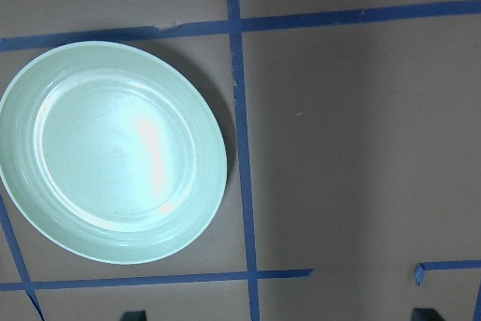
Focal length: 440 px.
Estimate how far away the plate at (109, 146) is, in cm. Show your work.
Physical size ≈ 19.3 cm
Opposite edges: (25, 67), (195, 238)
Size in pixels = √((195 − 25)² + (238 − 67)²) = 241 px
Depth = focal length × physical size / size in pixels = 440 × 19.3 / 241 = 35.2 cm
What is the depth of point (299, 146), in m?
0.384
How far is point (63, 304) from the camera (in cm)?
46.8
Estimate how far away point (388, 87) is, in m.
0.360
